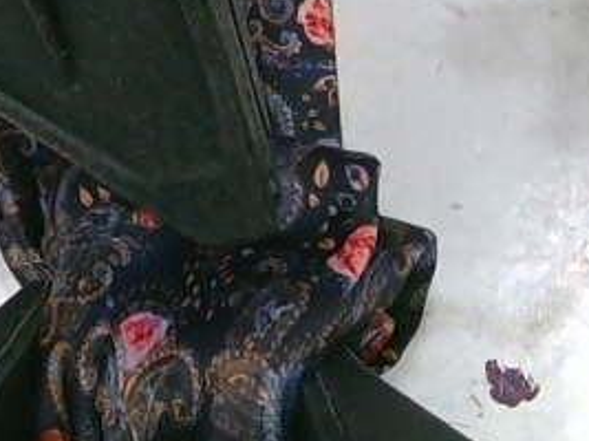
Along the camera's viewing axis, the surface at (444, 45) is 17.8cm out.
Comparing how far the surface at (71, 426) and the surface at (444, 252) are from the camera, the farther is the surface at (444, 252).
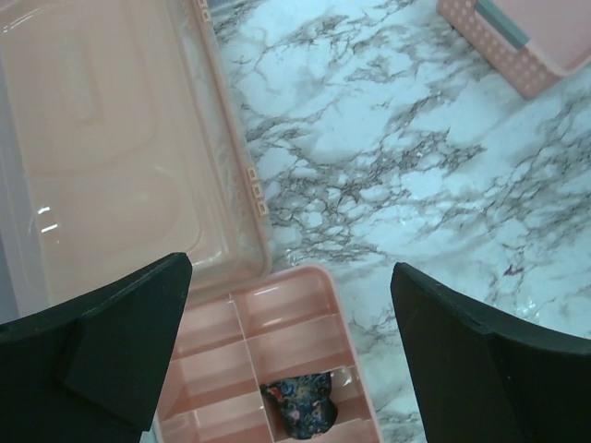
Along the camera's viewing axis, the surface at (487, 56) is 50.1cm out.
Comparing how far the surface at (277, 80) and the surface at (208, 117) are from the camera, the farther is the surface at (277, 80).
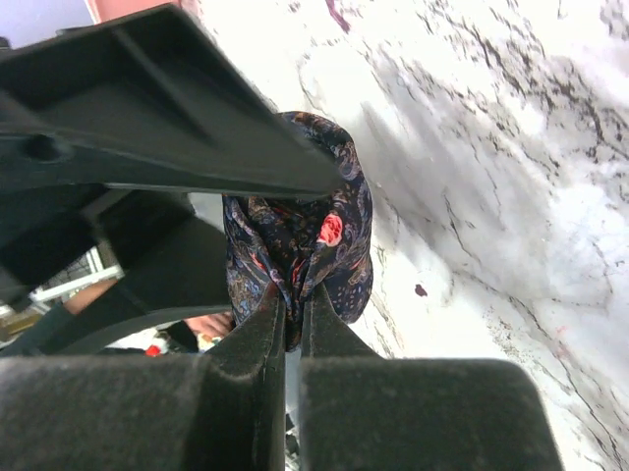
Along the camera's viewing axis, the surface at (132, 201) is 17.2cm out.
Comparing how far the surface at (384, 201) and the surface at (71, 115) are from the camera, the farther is the surface at (384, 201).
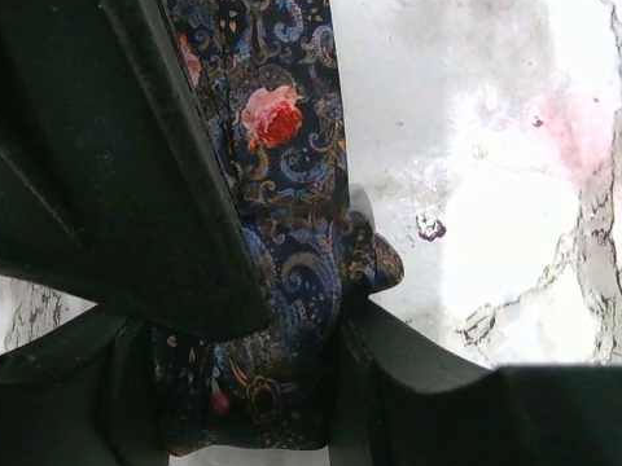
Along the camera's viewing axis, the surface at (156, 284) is 8.0cm out.
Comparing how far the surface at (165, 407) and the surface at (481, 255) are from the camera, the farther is the surface at (481, 255).
